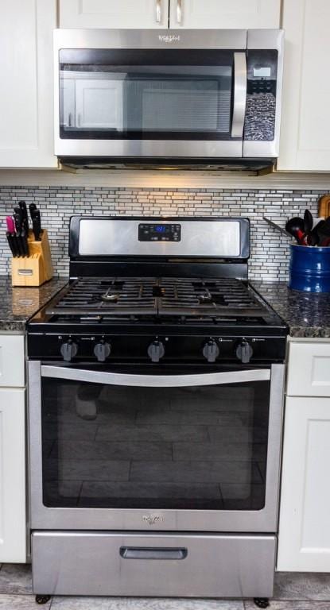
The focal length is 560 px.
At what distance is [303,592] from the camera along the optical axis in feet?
5.91

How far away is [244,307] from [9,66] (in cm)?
116

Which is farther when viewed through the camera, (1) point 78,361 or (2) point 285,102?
(2) point 285,102

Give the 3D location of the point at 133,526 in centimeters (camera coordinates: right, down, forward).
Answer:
(-9, 67, 169)

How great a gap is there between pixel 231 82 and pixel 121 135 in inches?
15.8

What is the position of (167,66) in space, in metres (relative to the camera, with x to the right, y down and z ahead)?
(0.01, -0.79, 1.85)

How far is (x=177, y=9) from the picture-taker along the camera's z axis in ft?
6.15

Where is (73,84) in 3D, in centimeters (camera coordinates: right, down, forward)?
(-30, -73, 185)

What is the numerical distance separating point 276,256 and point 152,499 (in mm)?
1149

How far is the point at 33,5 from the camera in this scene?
189 cm

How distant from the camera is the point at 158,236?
88.0 inches

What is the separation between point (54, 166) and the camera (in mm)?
1986

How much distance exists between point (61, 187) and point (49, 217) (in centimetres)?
13

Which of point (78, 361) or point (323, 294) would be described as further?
point (323, 294)

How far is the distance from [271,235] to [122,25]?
984mm

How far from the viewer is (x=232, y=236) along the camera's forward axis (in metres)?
2.23

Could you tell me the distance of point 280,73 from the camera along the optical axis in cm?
185

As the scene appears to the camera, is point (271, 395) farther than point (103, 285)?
No

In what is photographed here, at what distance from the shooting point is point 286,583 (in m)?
1.85

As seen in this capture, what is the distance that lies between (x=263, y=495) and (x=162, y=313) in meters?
0.62

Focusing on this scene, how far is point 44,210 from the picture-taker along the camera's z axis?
91.0 inches
